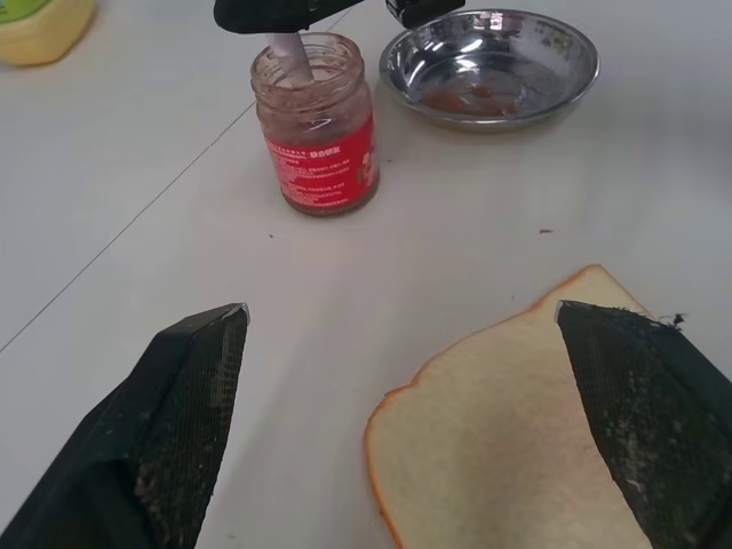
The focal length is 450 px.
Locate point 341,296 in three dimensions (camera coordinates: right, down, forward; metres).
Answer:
(-0.012, 0.009, 0.228)

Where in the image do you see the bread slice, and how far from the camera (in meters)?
(515, 447), 0.171 meters

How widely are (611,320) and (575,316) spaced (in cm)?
1.3

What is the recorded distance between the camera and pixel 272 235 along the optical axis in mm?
257

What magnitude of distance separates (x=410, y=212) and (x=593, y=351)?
17.9 centimetres

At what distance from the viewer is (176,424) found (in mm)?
66

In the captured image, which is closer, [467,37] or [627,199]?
[627,199]

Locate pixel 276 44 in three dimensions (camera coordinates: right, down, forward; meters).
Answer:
(-0.041, -0.109, 0.206)

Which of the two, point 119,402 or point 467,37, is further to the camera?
point 467,37

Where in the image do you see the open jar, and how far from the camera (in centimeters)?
[317,127], 20.9 centimeters

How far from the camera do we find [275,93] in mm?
202

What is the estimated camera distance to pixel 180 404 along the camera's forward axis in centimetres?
6.7

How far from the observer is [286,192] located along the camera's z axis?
25.3 centimetres

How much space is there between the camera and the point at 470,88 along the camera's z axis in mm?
319

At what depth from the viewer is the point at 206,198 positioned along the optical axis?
0.281 metres

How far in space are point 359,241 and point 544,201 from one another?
0.107 meters

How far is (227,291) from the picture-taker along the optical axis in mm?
236

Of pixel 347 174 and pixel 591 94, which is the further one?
pixel 591 94

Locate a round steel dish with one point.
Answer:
(490, 66)

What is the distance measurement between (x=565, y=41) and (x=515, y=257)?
0.182 metres
